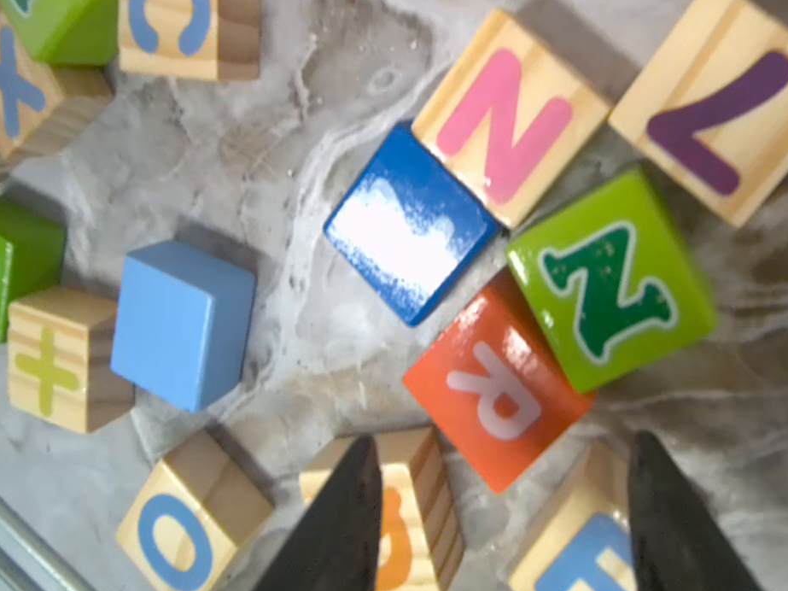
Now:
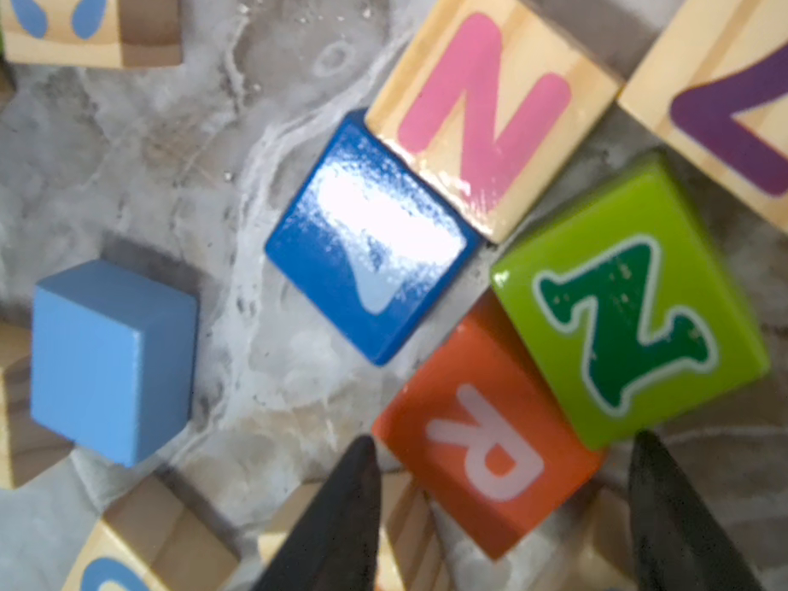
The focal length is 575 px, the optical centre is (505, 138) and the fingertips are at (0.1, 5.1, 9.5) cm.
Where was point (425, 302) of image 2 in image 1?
[451, 274]
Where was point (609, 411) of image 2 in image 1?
[594, 360]
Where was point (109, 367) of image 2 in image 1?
[184, 325]
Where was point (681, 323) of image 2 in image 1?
[650, 290]
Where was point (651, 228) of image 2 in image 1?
[630, 216]
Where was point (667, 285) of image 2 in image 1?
[640, 260]
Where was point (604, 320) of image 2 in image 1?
[592, 287]
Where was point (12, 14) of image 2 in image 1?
[129, 33]
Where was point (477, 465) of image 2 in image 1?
[487, 411]
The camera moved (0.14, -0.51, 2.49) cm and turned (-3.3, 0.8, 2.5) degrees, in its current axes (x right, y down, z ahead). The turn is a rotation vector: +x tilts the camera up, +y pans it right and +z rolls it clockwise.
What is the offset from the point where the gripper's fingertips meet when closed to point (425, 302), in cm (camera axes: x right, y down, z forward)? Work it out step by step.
Match in image 1: (451, 274)
Lens distortion: small
Corrected for the turn = (451, 274) rotated by (3.3, -0.8, -2.5) degrees = (449, 242)
Disparity in y = 242 - 302 = -60 px
Pixels from centre = 242 - 138 = 104 px
Depth = (focal length · move down - pixels from centre · move ahead) / disparity = (575 · (-0.51) - 104 · 2.49) / (-60) = (-293.25 - 258.96) / (-60) = -552.21 / (-60) = 9.2 cm
Right of the camera ≈ -1.3 cm
Down from the camera ≈ 2.4 cm
From the fingertips = (right, down, depth) - fingertips = (-1.3, 2.4, 9.2) - (0.1, 5.1, 9.5) = (-1.4, -2.7, -0.3) cm
Between the fingers? no
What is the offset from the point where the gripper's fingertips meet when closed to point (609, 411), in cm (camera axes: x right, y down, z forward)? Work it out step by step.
Match in image 1: (594, 360)
Lens distortion: small
Corrected for the turn = (594, 360) rotated by (3.3, -0.8, -2.5) degrees = (593, 319)
Disparity in y = 319 - 411 = -92 px
Pixels from centre = 319 - 138 = 181 px
Depth = (focal length · move down - pixels from centre · move ahead) / disparity = (575 · (-0.51) - 181 · 2.49) / (-92) = (-293.25 - 450.69) / (-92) = -743.94 / (-92) = 8.1 cm
Right of the camera ≈ 1.5 cm
Down from the camera ≈ 3.6 cm
From the fingertips = (right, down, depth) - fingertips = (1.5, 3.6, 8.1) - (0.1, 5.1, 9.5) = (1.4, -1.5, -1.4) cm
Between the fingers? no
